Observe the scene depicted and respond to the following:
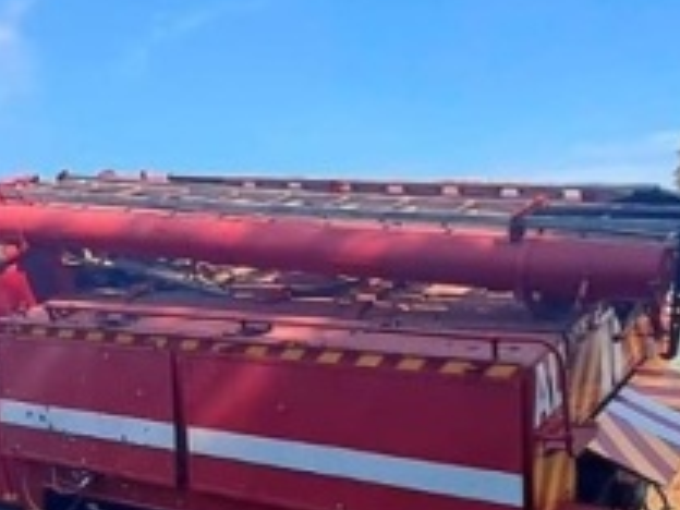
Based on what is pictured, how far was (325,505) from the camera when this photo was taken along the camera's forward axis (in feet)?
19.0

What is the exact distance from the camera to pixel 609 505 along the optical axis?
678 centimetres

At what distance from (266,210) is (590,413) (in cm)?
259

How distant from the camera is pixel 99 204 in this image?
7807 millimetres

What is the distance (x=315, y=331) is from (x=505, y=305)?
1232 mm

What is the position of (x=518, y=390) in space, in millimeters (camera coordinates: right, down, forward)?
(899, 691, 5182)

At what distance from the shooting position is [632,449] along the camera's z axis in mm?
6130

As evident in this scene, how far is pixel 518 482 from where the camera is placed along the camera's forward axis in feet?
17.1

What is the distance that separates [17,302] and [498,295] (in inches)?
140

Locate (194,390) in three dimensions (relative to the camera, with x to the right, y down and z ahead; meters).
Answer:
(-0.88, 0.83, 6.28)

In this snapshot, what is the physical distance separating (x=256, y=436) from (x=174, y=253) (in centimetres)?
165

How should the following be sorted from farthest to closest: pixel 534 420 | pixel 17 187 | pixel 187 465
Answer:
pixel 17 187, pixel 187 465, pixel 534 420

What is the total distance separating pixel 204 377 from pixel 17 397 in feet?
5.85

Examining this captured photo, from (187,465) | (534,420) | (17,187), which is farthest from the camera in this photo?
(17,187)

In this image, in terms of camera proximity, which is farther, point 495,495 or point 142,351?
point 142,351

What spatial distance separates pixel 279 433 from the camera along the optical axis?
19.5ft

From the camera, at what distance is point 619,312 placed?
7.11 metres

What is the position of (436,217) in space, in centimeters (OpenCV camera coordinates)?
(61, -23, 661)

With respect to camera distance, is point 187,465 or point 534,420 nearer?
point 534,420

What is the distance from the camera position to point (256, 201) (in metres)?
7.66

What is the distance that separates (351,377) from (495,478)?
97 cm

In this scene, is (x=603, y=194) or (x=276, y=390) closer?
(x=276, y=390)

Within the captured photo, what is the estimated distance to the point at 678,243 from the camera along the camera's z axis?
6.07 metres
